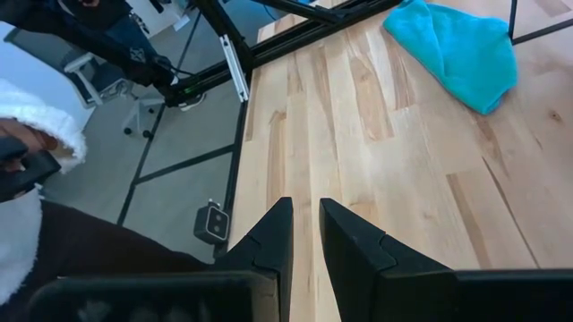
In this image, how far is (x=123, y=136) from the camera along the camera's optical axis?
297.2 centimetres

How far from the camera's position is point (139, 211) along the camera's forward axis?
2.095 meters

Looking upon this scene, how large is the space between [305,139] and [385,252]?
1.432 ft

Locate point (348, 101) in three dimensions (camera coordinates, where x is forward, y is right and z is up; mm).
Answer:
(503, 108, 102)

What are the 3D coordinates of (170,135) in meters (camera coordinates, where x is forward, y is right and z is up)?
(2.500, -0.985, 0.215)

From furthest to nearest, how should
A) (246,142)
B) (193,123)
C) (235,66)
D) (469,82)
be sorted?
1. (193,123)
2. (235,66)
3. (246,142)
4. (469,82)

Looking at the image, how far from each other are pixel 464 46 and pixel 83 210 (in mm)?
2946

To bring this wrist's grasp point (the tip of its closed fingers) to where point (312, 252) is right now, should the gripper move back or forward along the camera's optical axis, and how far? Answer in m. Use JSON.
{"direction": "forward", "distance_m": 0.271}

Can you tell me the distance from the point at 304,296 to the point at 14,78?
3.960 metres

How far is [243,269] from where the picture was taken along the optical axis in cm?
5.8

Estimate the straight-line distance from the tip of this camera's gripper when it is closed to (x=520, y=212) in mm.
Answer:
299

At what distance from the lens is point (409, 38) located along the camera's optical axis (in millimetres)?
500

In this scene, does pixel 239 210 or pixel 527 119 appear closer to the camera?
pixel 527 119

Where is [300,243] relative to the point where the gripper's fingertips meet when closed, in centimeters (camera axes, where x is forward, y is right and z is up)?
(28.6, 0.9, -9.4)

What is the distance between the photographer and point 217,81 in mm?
755

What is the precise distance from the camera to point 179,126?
2.510 m

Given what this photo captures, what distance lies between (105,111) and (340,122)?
12.804 ft

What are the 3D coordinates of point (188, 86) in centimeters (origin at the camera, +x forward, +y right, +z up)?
(79.2, -26.4, 20.2)

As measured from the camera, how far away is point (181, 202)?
75.19 inches

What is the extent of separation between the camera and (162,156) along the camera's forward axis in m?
2.364

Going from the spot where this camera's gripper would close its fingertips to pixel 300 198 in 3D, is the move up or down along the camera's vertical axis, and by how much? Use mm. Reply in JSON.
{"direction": "down", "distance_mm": 38}

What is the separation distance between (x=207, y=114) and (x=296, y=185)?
2085 mm

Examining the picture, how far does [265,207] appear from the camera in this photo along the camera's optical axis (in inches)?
18.07

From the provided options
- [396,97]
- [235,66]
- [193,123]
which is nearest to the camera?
[396,97]

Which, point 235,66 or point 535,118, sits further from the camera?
point 235,66

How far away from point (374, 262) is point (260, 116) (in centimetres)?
55.0

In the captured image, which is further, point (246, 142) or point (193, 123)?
point (193, 123)
